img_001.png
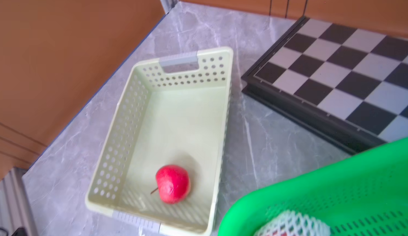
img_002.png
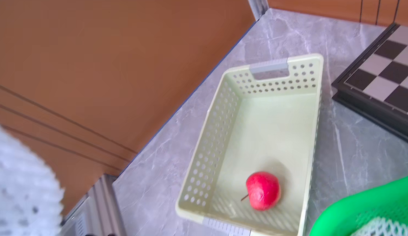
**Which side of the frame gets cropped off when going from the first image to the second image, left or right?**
right

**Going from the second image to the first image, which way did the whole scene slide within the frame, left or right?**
left

